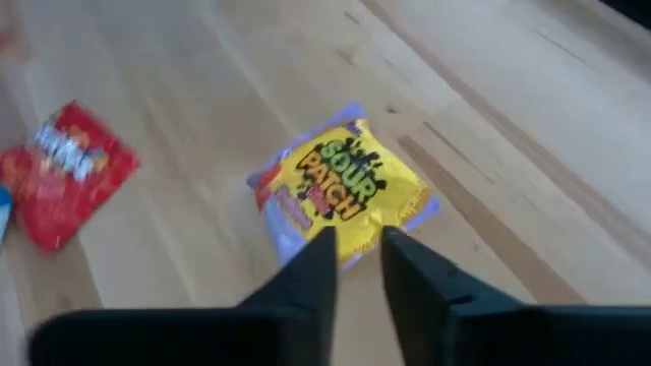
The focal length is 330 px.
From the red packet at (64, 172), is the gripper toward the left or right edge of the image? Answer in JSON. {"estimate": "right"}
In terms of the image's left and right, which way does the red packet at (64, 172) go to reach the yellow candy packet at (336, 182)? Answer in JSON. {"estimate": "right"}
